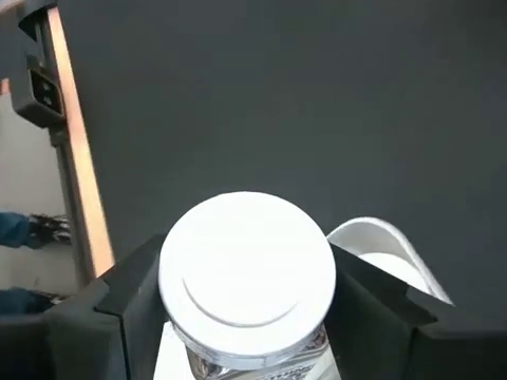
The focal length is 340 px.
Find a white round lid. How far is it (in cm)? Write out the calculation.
Location: (246, 269)
Edges: (247, 192), (247, 356)
Size in pixels = 356 - 192 = 164 px
Physical size ~ 4.2 cm
Distance = focal length * physical size / size in pixels = 340 * 4.2 / 164 = 8.7 cm
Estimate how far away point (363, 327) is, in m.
0.074
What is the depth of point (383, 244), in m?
0.198
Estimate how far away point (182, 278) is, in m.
0.084
